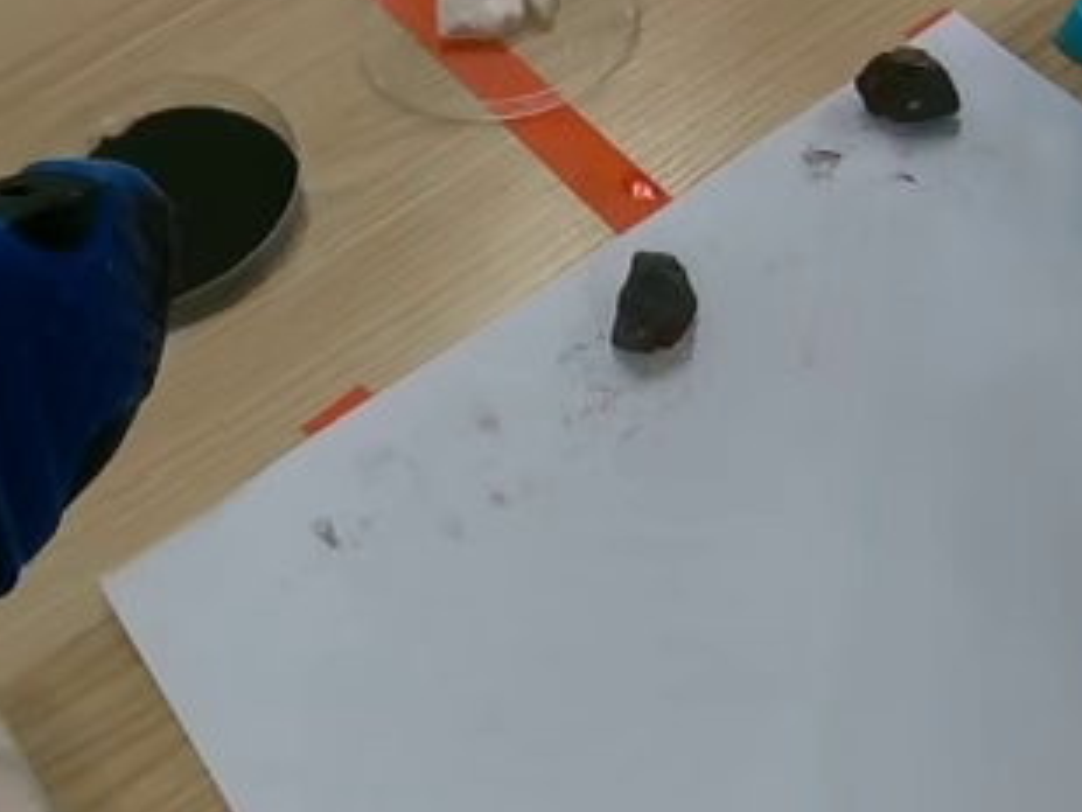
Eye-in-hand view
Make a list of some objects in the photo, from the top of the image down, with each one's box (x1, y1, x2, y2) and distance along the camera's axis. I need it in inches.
black rock: [854, 46, 959, 126], 15.4 in
black powder dish: [88, 105, 301, 326], 15.9 in
black rock: [609, 252, 697, 354], 13.8 in

